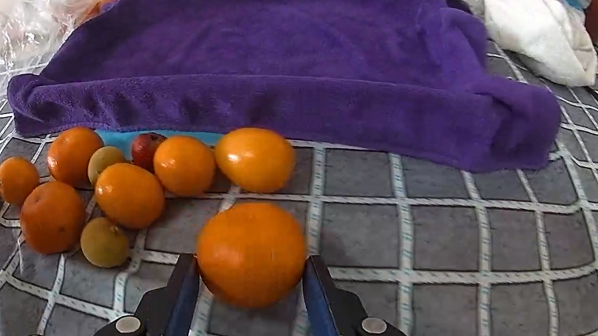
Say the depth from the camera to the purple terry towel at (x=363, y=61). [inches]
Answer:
8.4 in
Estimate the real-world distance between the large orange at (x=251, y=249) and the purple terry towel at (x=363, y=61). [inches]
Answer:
6.8 in
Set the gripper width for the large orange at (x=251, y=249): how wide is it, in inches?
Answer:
1.5 in
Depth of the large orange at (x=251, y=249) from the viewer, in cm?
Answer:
10.2 cm
